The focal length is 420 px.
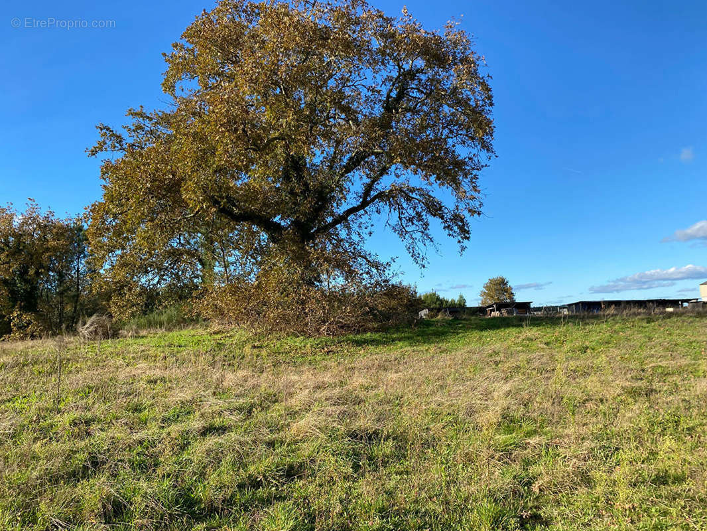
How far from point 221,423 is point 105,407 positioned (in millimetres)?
2046

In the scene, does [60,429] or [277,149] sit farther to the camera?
[277,149]

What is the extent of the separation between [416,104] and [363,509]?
55.1 feet

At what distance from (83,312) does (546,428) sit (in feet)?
120

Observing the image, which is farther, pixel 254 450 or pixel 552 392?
pixel 552 392

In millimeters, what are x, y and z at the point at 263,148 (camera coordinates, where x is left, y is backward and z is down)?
(3426, -15867, -4463)

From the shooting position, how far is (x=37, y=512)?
409cm

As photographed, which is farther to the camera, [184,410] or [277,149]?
[277,149]

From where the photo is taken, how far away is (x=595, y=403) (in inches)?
275

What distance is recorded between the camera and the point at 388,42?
16609mm

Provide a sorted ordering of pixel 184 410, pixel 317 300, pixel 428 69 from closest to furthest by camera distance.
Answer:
pixel 184 410, pixel 317 300, pixel 428 69

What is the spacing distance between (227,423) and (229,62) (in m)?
16.0

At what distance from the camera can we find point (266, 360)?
11.5m

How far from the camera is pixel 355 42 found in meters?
16.2

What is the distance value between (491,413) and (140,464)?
479 cm

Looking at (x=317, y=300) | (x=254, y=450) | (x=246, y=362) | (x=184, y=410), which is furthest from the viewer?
(x=317, y=300)

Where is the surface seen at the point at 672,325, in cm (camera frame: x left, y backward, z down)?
(-1180, -1541, 222)

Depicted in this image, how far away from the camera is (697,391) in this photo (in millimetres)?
7383

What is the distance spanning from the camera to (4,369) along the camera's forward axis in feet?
32.2

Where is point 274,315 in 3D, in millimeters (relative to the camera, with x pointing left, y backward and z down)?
(2770, -14547, 1750)

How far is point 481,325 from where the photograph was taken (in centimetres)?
1717

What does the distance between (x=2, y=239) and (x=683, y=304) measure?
46.4 m

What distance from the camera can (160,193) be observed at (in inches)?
640
